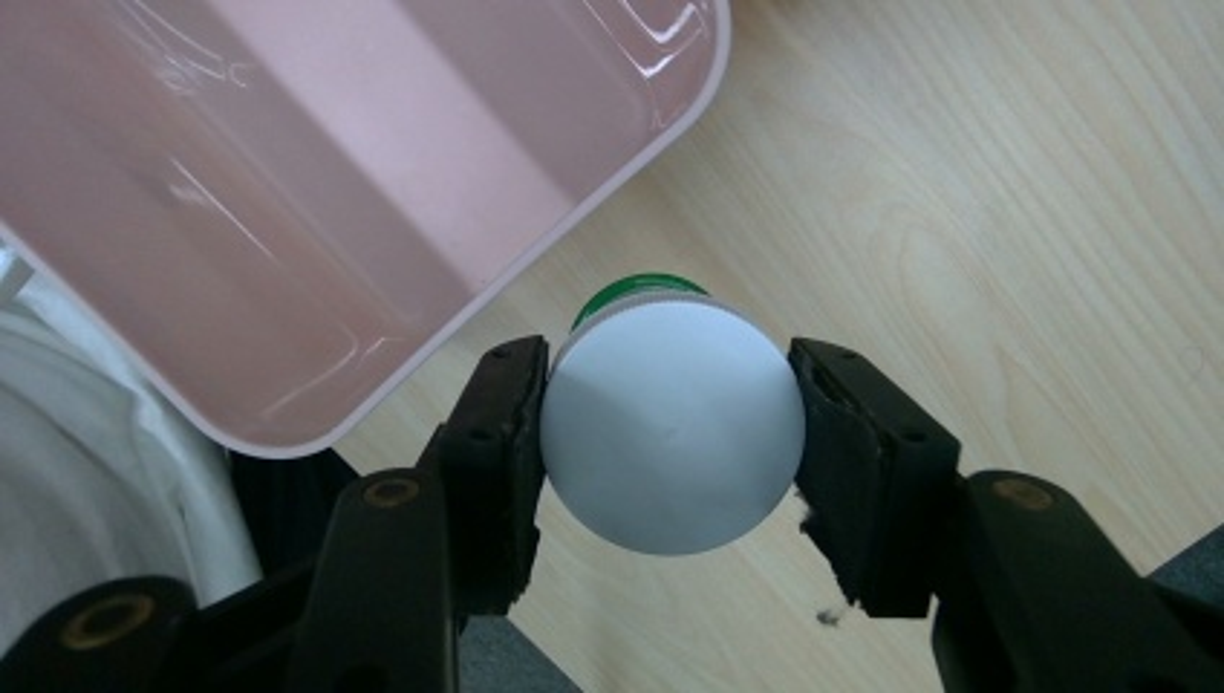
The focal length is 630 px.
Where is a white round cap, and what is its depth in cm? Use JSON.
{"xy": [674, 402], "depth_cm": 8.9}
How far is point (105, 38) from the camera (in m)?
0.246
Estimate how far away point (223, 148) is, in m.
0.257
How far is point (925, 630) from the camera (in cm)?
30.2
